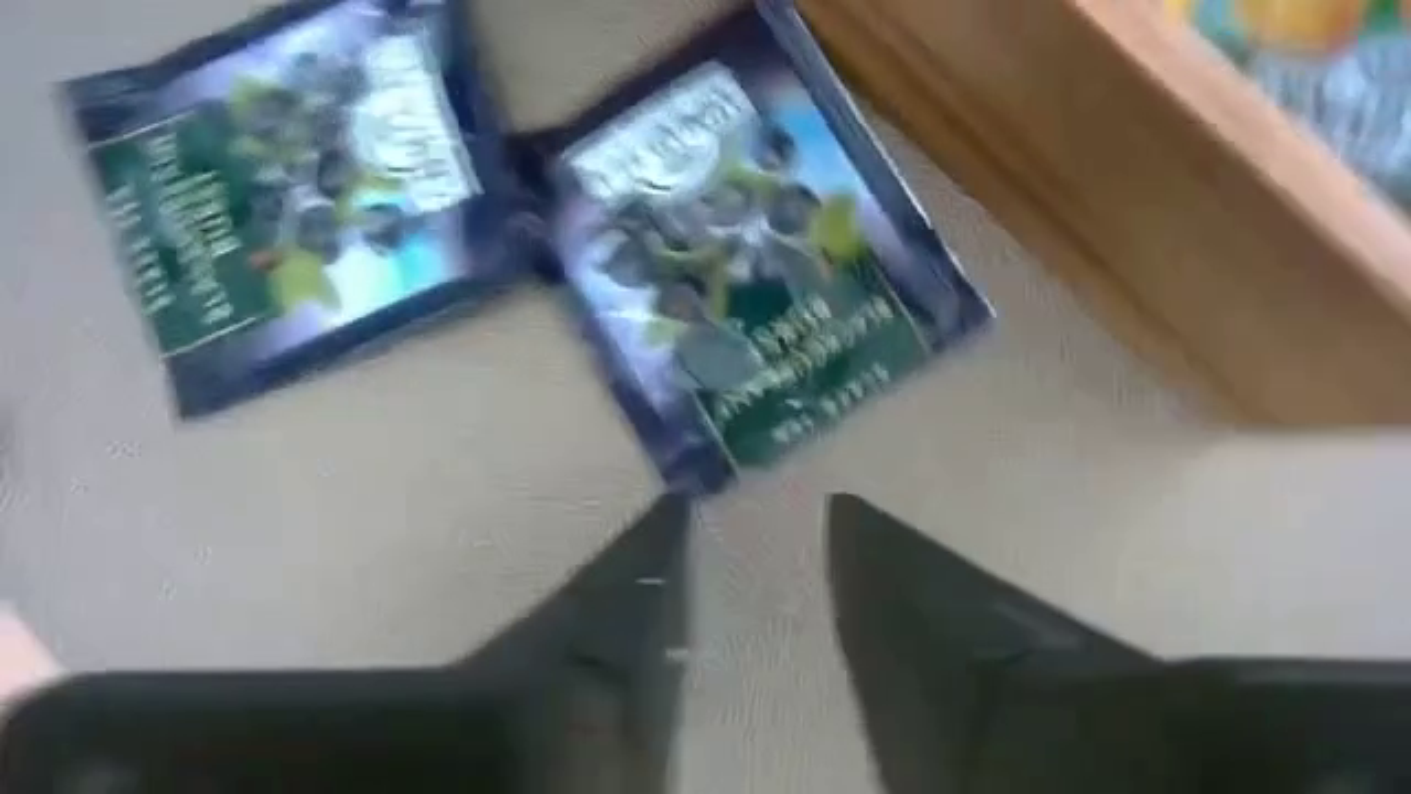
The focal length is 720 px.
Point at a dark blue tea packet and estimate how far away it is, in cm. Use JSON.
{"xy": [300, 166], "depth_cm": 13.1}
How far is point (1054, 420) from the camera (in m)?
0.14
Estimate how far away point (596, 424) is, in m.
0.13
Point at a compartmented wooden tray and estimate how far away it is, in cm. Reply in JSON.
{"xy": [1202, 221], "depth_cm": 10.0}
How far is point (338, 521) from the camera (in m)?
0.13
